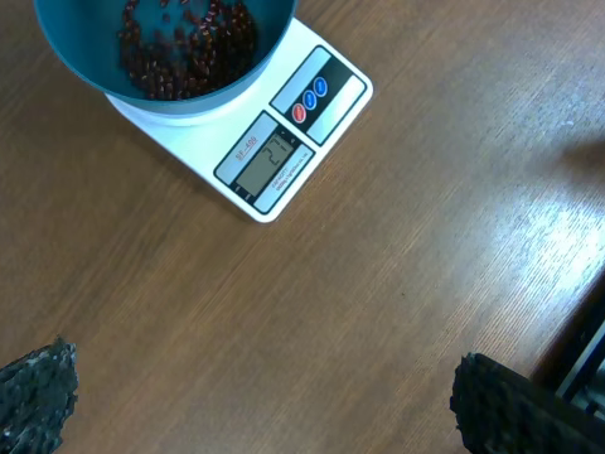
Operator: How far into the scene is the surface at (161, 160), counting from the camera?
Robot: The camera is 34.1 cm from the surface at (161, 160).
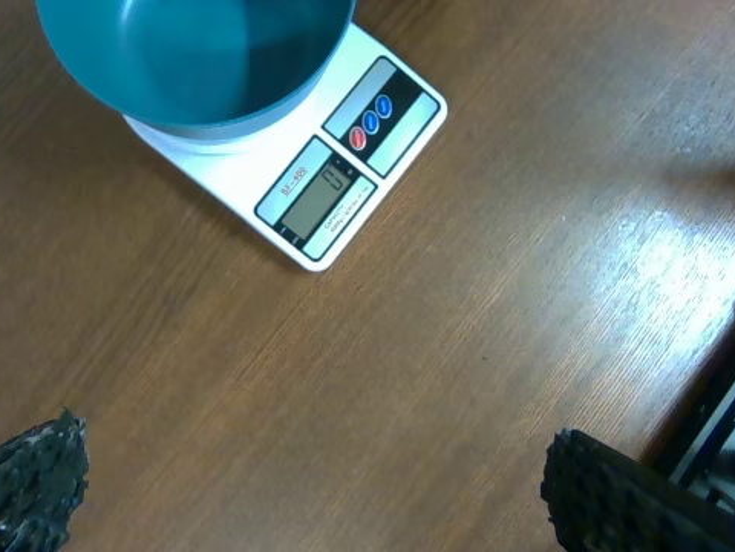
Operator: How far into the scene is the surface at (331, 170), counting from the camera?
Robot: The camera is 33.3 cm from the surface at (331, 170).
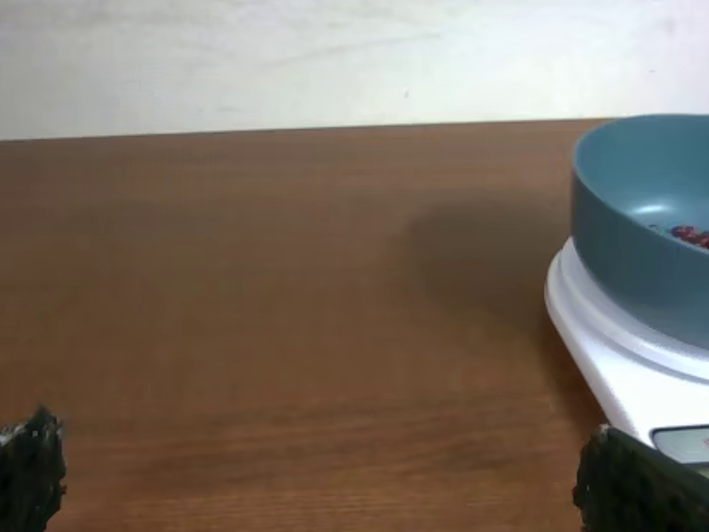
Operator: How far into the scene is the surface at (284, 371), counting from the camera?
Robot: The camera is 31.4 cm from the surface at (284, 371).
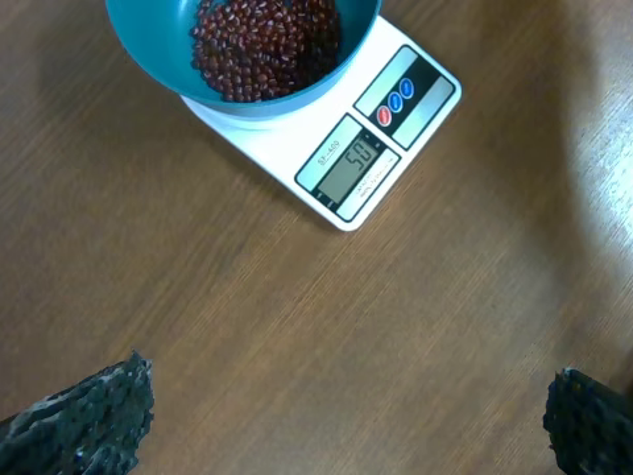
Operator: How far into the scene is the surface at (183, 116), counting from the camera?
Robot: The camera is 36.3 cm from the surface at (183, 116).
